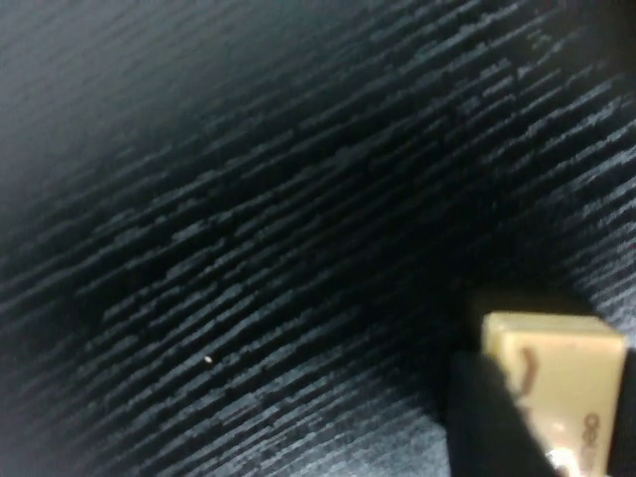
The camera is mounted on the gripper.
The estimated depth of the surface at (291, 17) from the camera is 11.1 centimeters.
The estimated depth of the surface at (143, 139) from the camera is 11.4 centimeters.
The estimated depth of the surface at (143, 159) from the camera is 11.5 centimeters.
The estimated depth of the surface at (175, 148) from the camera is 11.5 centimeters.
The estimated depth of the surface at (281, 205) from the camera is 11.4 centimeters.
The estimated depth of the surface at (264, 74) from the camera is 11.2 centimeters.
